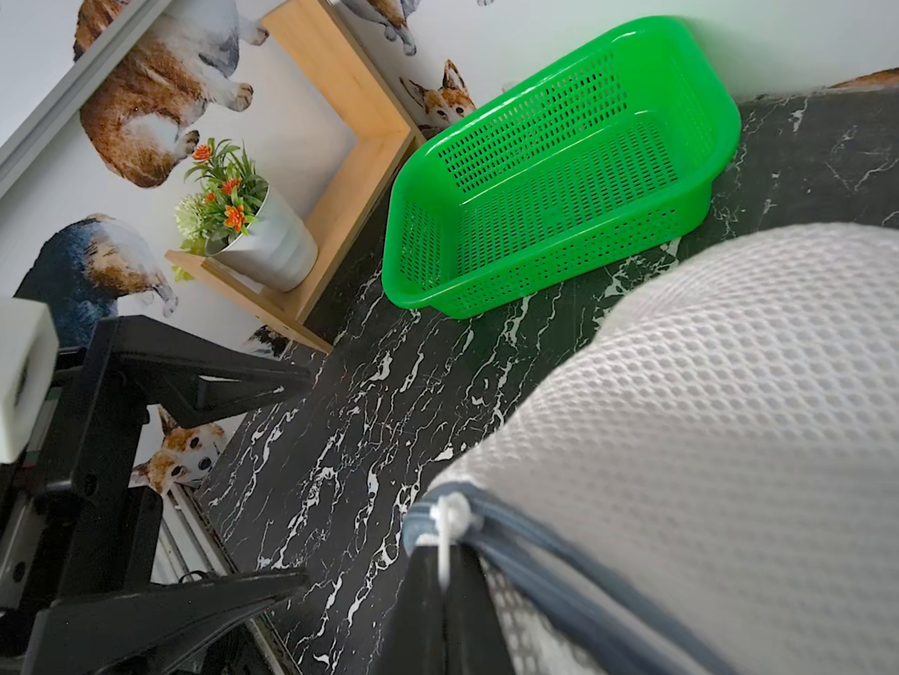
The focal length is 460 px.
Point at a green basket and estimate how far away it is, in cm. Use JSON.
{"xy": [571, 176], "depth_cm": 59.3}
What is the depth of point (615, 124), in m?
0.590
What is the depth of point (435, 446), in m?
0.506
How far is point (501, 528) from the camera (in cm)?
8.8
